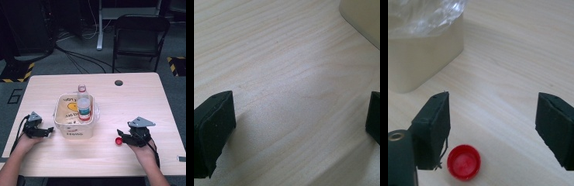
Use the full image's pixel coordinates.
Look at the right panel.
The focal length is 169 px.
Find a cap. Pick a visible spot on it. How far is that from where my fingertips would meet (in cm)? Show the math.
Where the fingertips would meet: pixel (491, 102), depth ≈ 11.2 cm
Cap: pixel (464, 162), depth ≈ 16.9 cm
Ahead = object depth - fingertip depth = 16.9 - 11.2 = 5.7 cm
Right of the fingertips ≈ -2.3 cm
Down from the fingertips ≈ 6.3 cm
Distance = √(ahead² + right² + down²) = √(5.7² + (-2.3)² + 6.3²) = 8.8 cm
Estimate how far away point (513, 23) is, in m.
0.335
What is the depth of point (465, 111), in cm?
21.0
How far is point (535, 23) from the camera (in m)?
0.335
